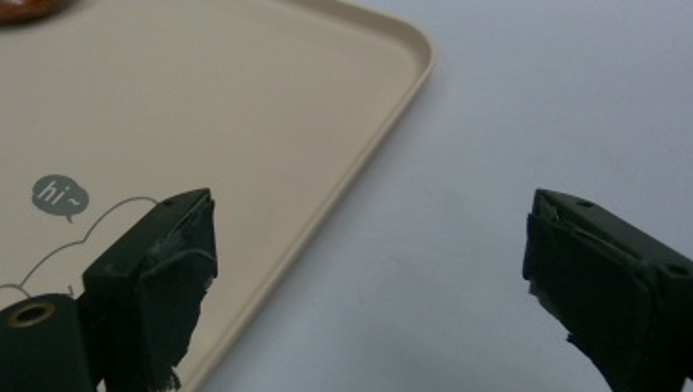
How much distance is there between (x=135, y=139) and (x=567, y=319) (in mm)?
199

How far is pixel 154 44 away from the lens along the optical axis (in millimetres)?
245

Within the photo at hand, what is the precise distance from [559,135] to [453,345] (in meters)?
0.119

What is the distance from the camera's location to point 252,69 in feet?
0.757

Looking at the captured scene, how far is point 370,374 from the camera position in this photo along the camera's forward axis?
5.75 inches

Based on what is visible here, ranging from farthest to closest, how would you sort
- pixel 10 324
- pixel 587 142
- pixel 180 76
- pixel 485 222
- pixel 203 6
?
pixel 203 6 → pixel 180 76 → pixel 587 142 → pixel 485 222 → pixel 10 324

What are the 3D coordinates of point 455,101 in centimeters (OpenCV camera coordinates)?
(5.7, -5.0, 21.7)

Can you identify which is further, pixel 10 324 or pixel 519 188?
pixel 519 188

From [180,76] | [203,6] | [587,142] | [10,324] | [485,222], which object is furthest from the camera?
[203,6]

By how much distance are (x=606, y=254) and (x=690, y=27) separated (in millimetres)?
262

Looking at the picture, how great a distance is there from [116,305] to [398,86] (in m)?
0.185

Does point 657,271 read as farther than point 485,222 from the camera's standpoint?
No

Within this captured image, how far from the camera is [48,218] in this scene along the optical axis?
0.178 meters

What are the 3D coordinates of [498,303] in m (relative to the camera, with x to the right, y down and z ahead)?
(0.058, 0.041, 0.159)

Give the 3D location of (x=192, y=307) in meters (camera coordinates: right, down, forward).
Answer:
(-0.032, 0.023, 0.084)

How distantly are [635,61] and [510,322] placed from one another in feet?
0.581

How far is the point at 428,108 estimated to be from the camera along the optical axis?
21.5 centimetres

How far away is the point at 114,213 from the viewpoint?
7.06 inches

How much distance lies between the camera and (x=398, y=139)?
0.204 meters

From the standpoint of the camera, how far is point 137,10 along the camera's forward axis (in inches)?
10.43

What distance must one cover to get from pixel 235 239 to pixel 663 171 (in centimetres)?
19.5

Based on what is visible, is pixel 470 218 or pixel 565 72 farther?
pixel 565 72

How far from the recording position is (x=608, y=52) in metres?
0.237
